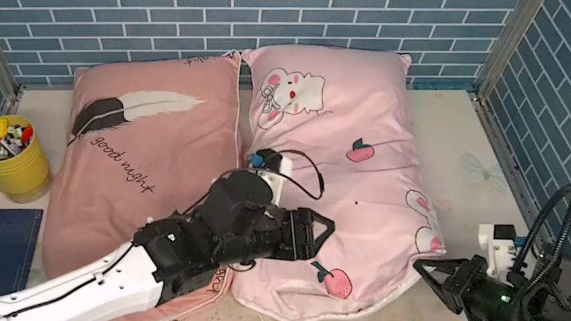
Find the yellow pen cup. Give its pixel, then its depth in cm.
(8, 146), 94.5 cm
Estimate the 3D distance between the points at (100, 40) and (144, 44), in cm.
10.4
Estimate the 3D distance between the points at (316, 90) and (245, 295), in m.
0.443
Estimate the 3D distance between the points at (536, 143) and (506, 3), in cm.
31.3
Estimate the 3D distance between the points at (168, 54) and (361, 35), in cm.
45.4
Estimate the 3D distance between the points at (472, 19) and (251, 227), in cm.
84.1
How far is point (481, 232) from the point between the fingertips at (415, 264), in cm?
10.6
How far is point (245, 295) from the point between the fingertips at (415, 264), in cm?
28.8
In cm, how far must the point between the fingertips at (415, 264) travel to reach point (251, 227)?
32.3
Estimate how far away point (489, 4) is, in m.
1.094
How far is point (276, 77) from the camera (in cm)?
108.0
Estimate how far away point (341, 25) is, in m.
1.130
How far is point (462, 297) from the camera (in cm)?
64.8
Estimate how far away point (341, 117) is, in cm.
102.7
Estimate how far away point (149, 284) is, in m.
0.510
